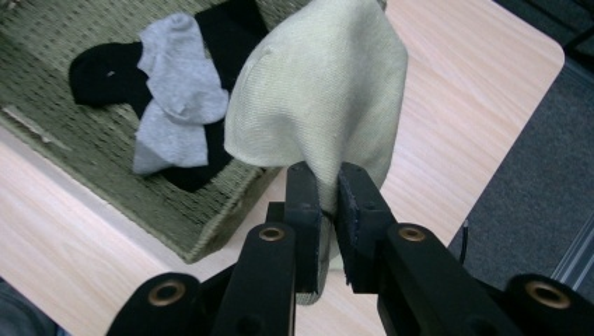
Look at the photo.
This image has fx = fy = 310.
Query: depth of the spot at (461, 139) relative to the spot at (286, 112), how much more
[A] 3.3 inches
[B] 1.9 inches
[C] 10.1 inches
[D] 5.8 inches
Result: C
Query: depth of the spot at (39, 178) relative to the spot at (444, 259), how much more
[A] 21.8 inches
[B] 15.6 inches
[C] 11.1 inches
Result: C
